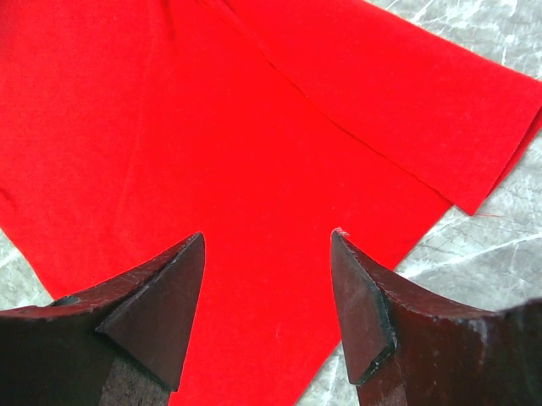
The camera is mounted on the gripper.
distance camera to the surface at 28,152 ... 34.3 centimetres
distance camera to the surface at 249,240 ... 26.8 centimetres
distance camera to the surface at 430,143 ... 23.4 centimetres
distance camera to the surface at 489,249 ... 22.3 centimetres
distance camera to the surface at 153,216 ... 29.3 centimetres
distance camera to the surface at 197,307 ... 27.3 centimetres
